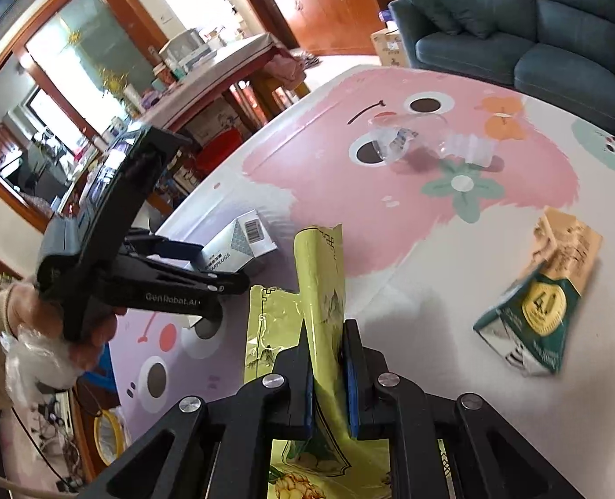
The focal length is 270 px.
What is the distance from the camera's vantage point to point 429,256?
0.624ft

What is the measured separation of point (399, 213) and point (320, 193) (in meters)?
0.09

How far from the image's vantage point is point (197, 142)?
178.5 centimetres

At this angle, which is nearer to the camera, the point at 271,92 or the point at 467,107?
the point at 467,107

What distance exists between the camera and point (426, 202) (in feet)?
0.71

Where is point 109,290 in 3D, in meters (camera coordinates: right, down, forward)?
(-0.130, 0.025, 0.140)

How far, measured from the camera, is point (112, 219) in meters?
0.14

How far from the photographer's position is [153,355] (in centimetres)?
25.8

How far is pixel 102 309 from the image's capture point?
14.8cm

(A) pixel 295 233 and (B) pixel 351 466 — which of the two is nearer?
(B) pixel 351 466

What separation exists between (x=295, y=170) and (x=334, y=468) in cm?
29.9

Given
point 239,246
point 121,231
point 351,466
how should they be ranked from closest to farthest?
point 351,466
point 121,231
point 239,246

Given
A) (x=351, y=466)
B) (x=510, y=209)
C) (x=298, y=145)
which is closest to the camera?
(x=351, y=466)

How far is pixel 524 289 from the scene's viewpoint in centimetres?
12.1

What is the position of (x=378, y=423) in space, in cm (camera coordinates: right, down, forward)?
(1.8, 4.7, 6.0)

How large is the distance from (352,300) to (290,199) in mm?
142

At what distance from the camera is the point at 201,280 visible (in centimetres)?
21.6

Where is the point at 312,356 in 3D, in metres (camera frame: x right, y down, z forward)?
(0.002, 0.036, 0.088)

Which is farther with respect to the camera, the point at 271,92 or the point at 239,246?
the point at 271,92

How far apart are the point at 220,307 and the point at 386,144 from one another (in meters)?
0.24

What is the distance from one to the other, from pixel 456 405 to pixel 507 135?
0.29 m

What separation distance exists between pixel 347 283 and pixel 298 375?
131 mm

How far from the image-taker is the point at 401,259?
199 mm
